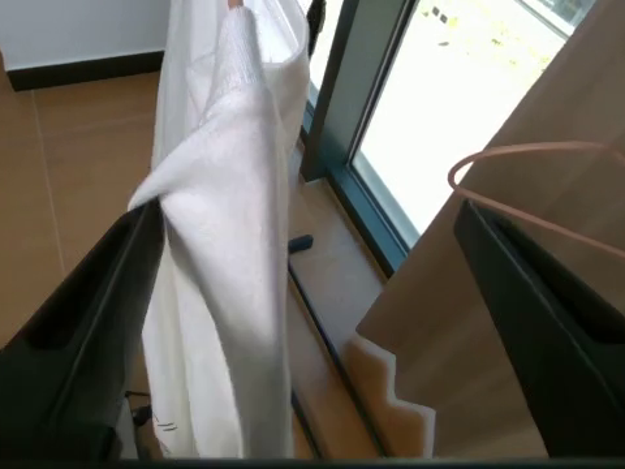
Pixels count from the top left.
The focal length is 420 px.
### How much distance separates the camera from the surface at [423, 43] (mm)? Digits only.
1169

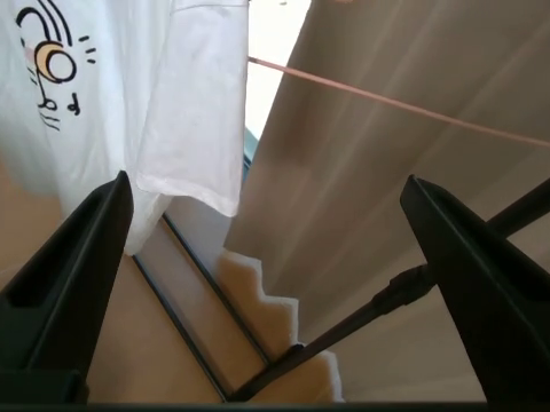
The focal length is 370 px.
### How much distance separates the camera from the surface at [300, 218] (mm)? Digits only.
884

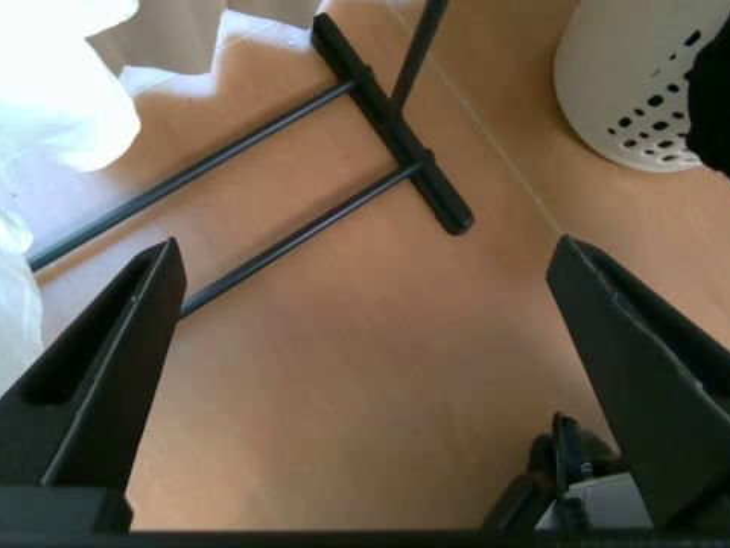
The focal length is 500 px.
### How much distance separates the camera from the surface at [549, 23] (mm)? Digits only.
861

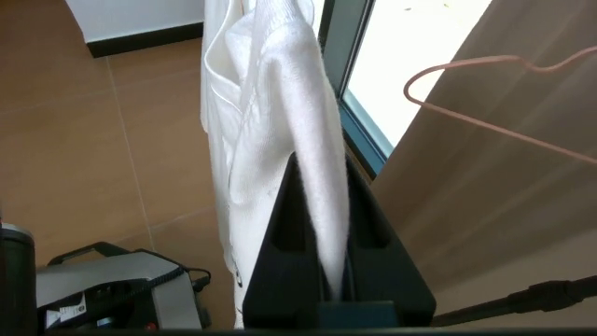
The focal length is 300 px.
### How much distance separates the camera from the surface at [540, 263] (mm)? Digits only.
581

